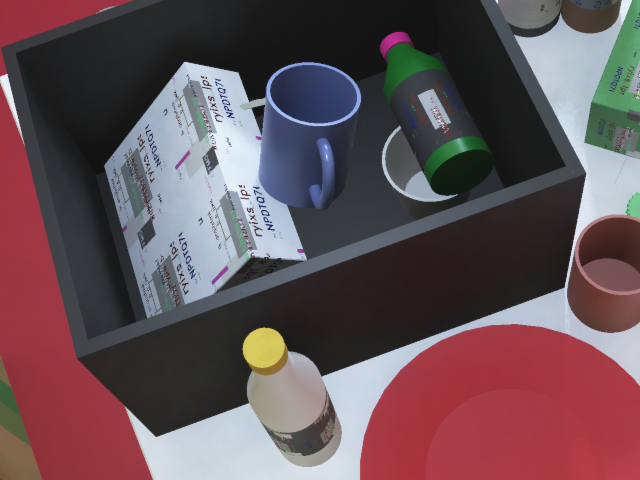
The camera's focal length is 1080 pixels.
how far away is the spot at (384, 181) from the camera in this shot
(in m) Use a full sentence.
Answer:
The spot at (384, 181) lies at roughly 1.07 metres from the camera.
Estimate depth: the box at pixel (198, 194). (in m) Use a full sentence.
Answer:
The box at pixel (198, 194) has a depth from the camera of 0.94 metres.
Give the 3D distance separating the box at pixel (198, 194) and the mug at pixel (306, 144). (in m) Use a full sentence.
Answer:
The straight-line distance between the box at pixel (198, 194) and the mug at pixel (306, 144) is 0.13 metres.
Which one's nearer, the spot at (121, 104) or the spot at (359, 100)? Use a full sentence.
Answer:
Comparing the spot at (121, 104) with the spot at (359, 100), the nearer to the camera is the spot at (359, 100).
